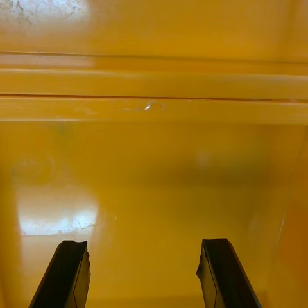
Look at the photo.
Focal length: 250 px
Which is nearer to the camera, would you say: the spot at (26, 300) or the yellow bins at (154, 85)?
the yellow bins at (154, 85)
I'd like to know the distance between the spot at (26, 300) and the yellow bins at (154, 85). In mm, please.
about 285 mm
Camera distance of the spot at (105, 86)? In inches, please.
about 5.6 in
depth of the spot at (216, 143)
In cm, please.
about 23.2 cm
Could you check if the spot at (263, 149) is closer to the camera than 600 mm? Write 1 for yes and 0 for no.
1
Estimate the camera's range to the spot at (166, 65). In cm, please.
about 17.2 cm
